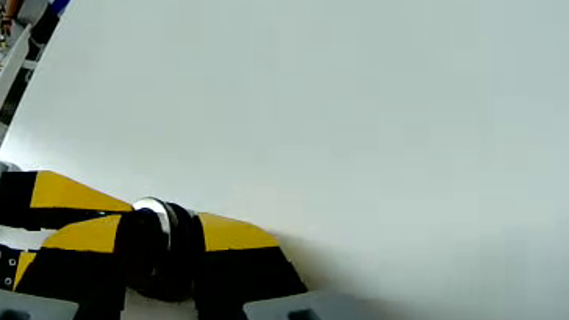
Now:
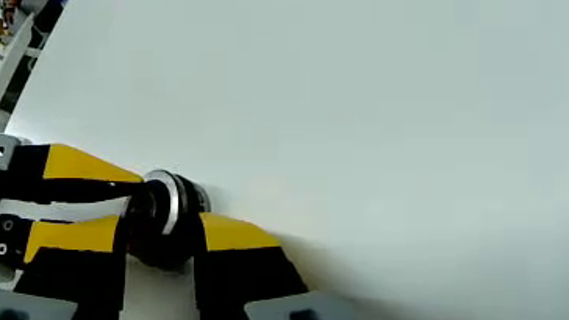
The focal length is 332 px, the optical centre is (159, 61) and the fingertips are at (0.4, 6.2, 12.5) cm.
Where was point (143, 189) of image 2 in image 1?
[133, 216]
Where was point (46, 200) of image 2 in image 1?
[35, 227]
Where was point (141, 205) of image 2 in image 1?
[132, 230]
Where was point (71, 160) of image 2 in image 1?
[58, 187]
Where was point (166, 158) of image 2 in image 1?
[158, 182]
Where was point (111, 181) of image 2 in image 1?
[100, 210]
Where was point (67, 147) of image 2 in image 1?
[55, 174]
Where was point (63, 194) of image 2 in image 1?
[52, 221]
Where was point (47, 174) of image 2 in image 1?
[34, 202]
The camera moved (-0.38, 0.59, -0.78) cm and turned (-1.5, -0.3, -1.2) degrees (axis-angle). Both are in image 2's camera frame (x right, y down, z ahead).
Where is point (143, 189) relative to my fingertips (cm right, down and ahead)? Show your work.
Same point in image 1: (133, 216)
Lens distortion: too large to triangulate
Depth ≈ 13.9 cm
Right of the camera ≈ -0.7 cm
Down from the camera ≈ 5.7 cm
From the fingertips = (right, down, depth) - fingertips = (-0.7, 5.7, 13.9) - (0.4, 6.2, 12.5) = (-1.1, -0.5, 1.4) cm
Between the fingers? maybe
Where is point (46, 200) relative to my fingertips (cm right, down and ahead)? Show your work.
Same point in image 1: (35, 227)
Lens distortion: too large to triangulate
Depth ≈ 15.0 cm
Right of the camera ≈ -5.7 cm
Down from the camera ≈ 7.0 cm
From the fingertips = (right, down, depth) - fingertips = (-5.7, 7.0, 15.0) - (0.4, 6.2, 12.5) = (-6.1, 0.8, 2.5) cm
Between the fingers? no
